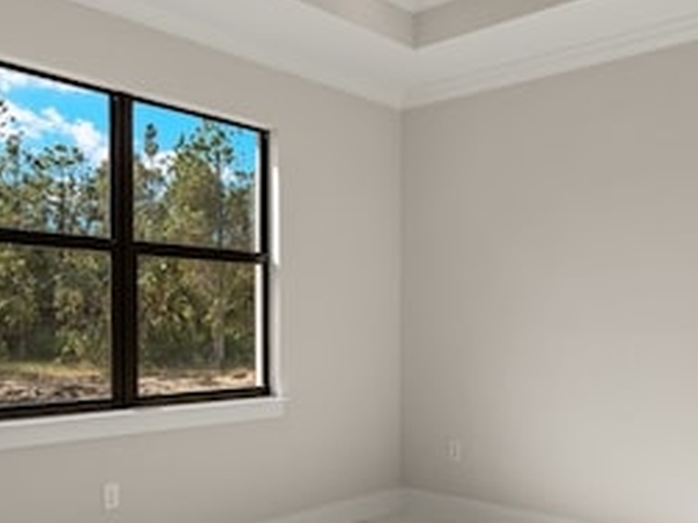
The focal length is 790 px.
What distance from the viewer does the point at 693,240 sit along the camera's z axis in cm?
369

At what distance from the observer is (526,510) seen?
4.18 m

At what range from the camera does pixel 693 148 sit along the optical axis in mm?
3714

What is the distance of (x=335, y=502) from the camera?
438cm

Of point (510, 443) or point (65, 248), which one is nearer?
point (65, 248)

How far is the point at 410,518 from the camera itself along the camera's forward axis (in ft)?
15.1

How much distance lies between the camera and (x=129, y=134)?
371 centimetres

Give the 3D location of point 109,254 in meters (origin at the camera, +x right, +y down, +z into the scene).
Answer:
(-1.06, -0.01, 3.62)

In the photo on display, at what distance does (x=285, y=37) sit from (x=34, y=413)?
2141 mm

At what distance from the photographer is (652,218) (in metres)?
3.84

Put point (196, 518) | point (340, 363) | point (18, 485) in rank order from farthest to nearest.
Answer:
point (340, 363) → point (196, 518) → point (18, 485)

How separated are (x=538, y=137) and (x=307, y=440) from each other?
207cm

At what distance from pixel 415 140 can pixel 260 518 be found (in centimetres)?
241

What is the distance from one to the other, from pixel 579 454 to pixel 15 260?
284cm

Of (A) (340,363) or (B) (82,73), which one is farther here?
(A) (340,363)

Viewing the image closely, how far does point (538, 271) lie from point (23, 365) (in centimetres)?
258

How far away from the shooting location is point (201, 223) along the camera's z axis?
4.02 m

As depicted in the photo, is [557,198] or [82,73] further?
[557,198]

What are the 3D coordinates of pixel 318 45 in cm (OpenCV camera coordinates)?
(-14, -108, 418)

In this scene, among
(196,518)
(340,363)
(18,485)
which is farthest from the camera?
(340,363)

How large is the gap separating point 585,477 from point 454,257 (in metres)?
1.45

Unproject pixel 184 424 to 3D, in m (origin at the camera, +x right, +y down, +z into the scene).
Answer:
(-0.76, 0.78, 3.71)

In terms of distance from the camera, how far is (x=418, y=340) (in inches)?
188
